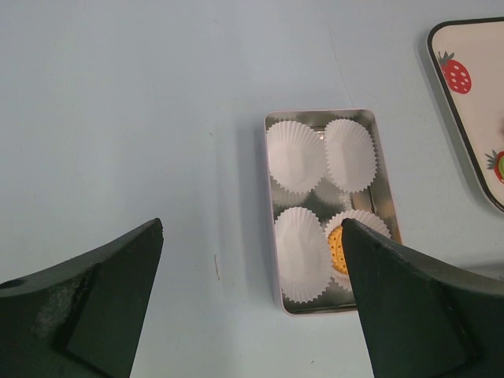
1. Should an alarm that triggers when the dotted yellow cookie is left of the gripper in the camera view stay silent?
Yes
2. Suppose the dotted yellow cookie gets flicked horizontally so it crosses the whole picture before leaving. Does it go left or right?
Left
